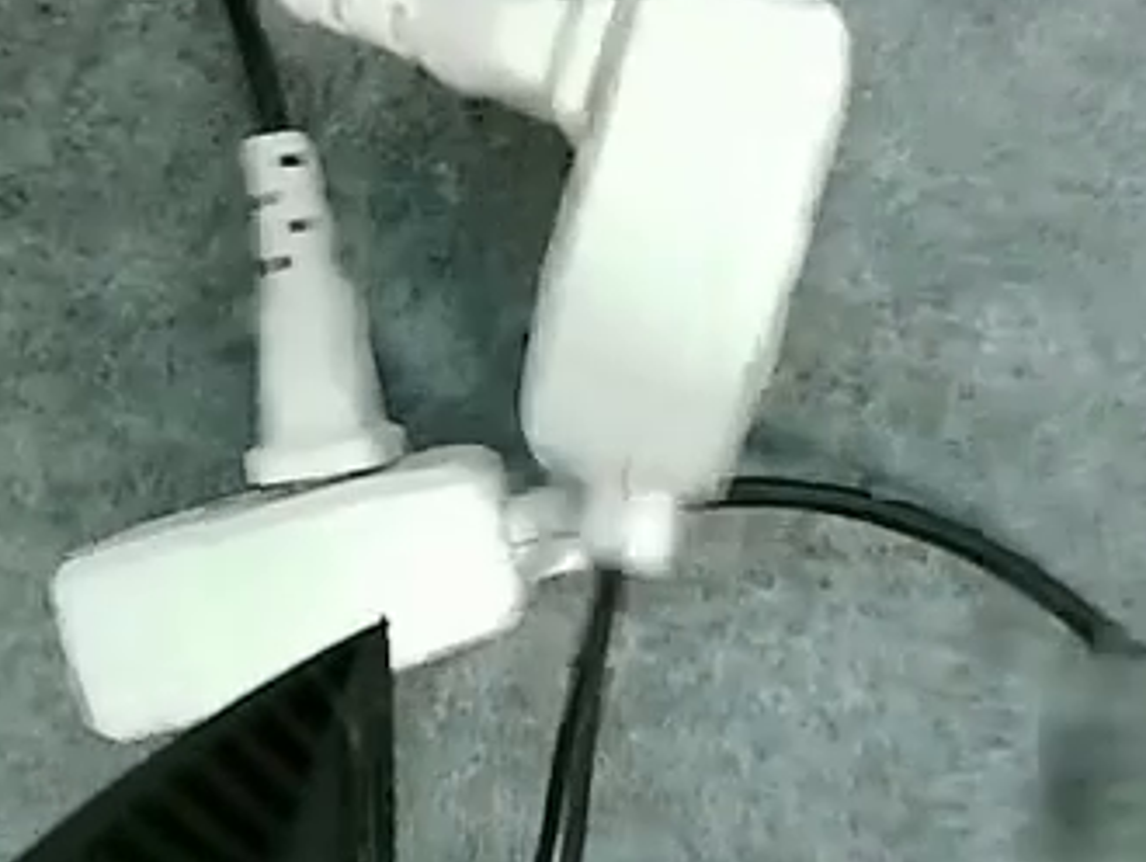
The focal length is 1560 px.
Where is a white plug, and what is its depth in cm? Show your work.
Position in the image: (324, 429)
Edge pixels: (318, 160), (325, 476)
Apparent size = √((325 - 318)² + (476 - 160)²) = 316 px
True size ≈ 3.6 cm
Distance from the camera = focal length · true size / apparent size = 1560 · 3.6 / 316 = 17.8 cm
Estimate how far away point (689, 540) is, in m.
0.180
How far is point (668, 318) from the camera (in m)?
0.147
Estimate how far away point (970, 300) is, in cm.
17.0
